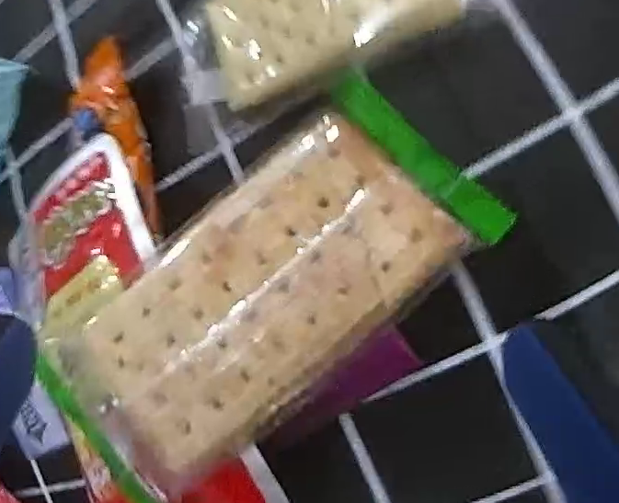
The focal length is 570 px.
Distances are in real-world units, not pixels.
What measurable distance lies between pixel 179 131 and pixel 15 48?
0.368ft

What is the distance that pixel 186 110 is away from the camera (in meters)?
0.19

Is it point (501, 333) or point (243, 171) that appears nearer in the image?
point (501, 333)

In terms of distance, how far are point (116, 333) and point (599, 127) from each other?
0.497ft

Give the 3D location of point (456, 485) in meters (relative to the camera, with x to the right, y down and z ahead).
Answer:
(0.046, 0.074, 0.162)

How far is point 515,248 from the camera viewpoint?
155mm

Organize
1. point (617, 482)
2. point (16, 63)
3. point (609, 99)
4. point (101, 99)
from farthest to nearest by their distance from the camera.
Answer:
1. point (16, 63)
2. point (101, 99)
3. point (609, 99)
4. point (617, 482)

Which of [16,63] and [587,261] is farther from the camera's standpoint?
[16,63]

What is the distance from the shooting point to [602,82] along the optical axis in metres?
0.14

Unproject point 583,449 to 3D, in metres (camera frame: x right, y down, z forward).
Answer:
(0.045, 0.034, 0.082)

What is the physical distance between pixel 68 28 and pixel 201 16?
0.07 metres

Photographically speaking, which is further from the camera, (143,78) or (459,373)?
(143,78)

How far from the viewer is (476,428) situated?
16.0 cm

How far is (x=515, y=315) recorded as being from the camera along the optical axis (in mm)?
156

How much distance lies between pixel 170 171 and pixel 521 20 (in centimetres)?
13.0

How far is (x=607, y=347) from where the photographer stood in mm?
146

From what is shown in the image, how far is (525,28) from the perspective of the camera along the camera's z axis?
0.15 metres

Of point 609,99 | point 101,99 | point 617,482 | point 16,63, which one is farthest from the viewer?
point 16,63

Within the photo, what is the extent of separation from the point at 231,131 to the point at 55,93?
92mm

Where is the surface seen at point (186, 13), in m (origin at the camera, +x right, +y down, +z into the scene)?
(-0.046, -0.088, 0.194)

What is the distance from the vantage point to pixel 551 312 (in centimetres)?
15.2

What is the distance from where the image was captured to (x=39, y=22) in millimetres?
224
